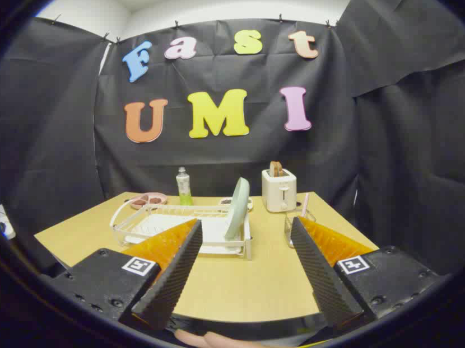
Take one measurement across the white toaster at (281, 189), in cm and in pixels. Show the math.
Real span ≈ 13.4 cm
Opposite edges: (262, 191), (296, 189)
Span in the image = √((296 − 262)² + (191 − 189)²) = 34 px
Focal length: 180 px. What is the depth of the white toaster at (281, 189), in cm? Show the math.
Depth = focal length × real span ÷ span in the image = 180 × 13.4 ÷ 34 = 70.9 cm
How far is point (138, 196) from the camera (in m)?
0.794
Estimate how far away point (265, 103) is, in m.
0.991
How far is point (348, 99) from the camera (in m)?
0.999
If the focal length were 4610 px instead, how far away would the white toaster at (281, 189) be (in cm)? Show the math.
Depth = focal length × real span ÷ span in the image = 4610 × 13.4 ÷ 34 = 1816.9 cm
